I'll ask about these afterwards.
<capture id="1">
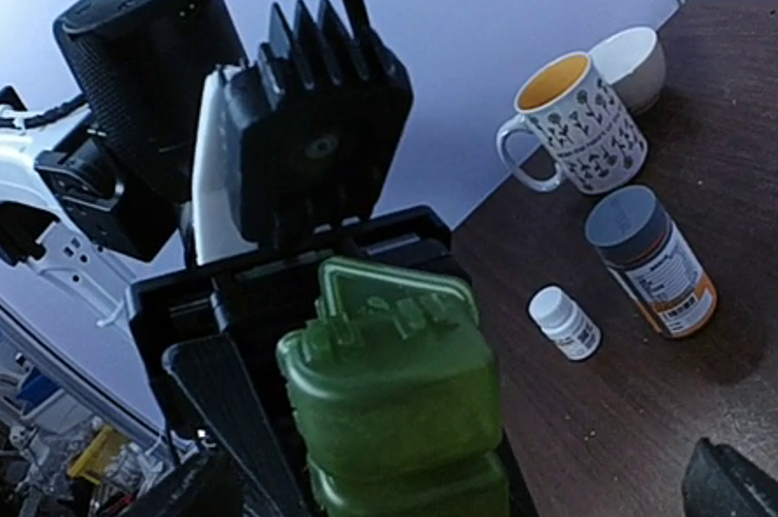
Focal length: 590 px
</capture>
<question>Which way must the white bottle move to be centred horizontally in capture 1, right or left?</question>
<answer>left</answer>
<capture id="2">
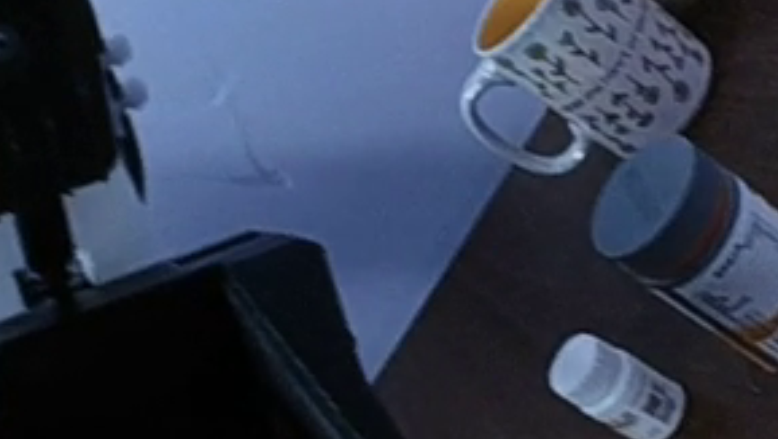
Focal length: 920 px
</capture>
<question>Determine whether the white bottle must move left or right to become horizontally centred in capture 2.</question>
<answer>left</answer>
